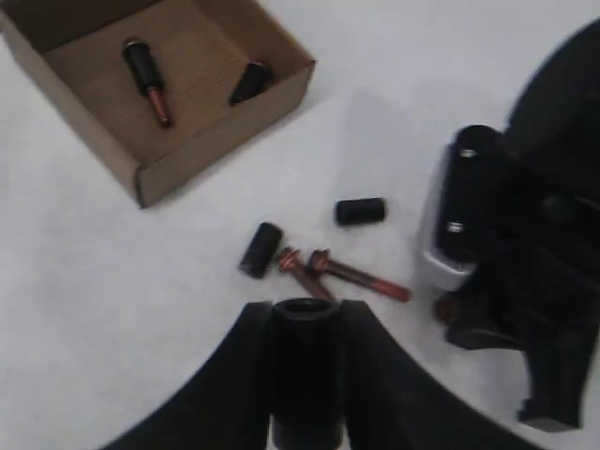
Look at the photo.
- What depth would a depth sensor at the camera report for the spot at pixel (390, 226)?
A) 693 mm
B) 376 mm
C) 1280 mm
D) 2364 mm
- B) 376 mm
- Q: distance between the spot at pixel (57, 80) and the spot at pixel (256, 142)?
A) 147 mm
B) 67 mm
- A) 147 mm
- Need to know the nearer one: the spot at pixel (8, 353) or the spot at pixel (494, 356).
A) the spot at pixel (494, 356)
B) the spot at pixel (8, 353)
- B) the spot at pixel (8, 353)
